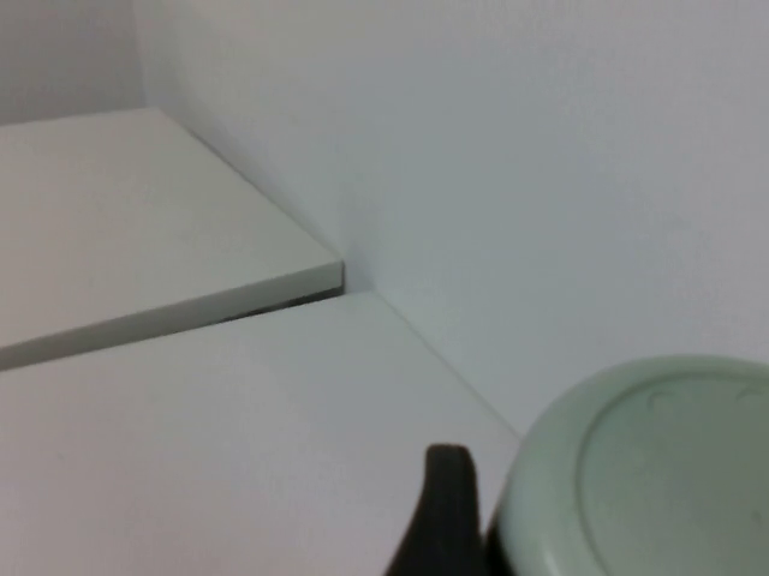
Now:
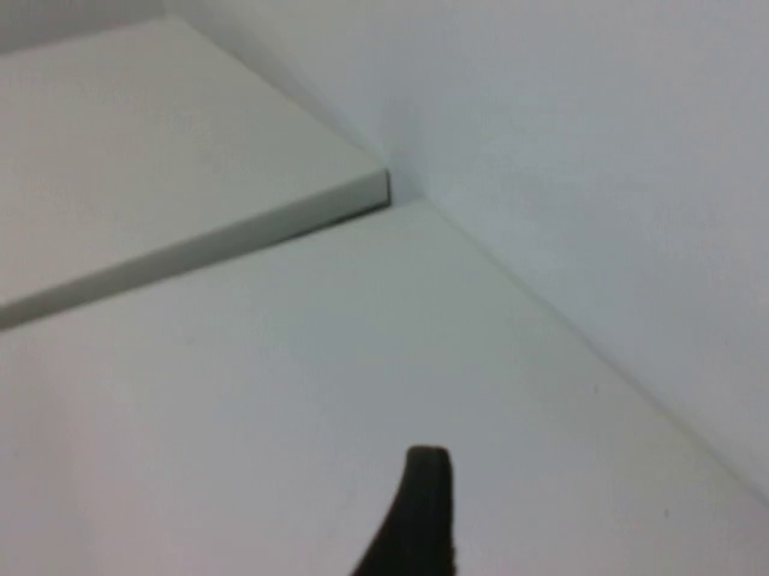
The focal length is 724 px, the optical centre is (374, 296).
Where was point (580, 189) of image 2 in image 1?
[499, 296]
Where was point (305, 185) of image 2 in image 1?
[270, 271]
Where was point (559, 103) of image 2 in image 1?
[483, 227]
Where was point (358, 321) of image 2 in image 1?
[309, 395]
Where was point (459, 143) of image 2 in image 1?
[405, 247]
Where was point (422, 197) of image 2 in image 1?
[372, 289]
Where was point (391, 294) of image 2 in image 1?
[339, 373]
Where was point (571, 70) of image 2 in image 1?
[492, 203]
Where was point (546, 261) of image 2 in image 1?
[471, 352]
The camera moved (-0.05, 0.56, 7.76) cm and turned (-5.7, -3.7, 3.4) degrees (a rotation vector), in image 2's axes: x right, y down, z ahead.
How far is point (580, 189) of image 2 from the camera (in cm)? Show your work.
Same point in image 1: (499, 296)
Lens distortion: small
Without the rotation = (499, 296) rotated by (5.7, 3.7, -3.4) degrees = (546, 214)
Disparity in x = 546 - 580 = -34 px
Pixels from centre = 546 - 374 = 172 px
Depth = (focal length · move right - pixels from centre · move ahead) / disparity = (724 · (-0.05) - 172 · 7.76) / (-34) = (-36.2 - 1334.72) / (-34) = -1370.92 / (-34) = 40.3 cm
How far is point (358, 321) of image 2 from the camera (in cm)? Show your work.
Same point in image 1: (309, 395)
Lens distortion: small
Without the rotation = (309, 395) rotated by (5.7, 3.7, -3.4) degrees = (360, 324)
Disparity in y = 324 - 321 = 3 px, too small to triangulate
Depth by eye ≈ 49.5 cm
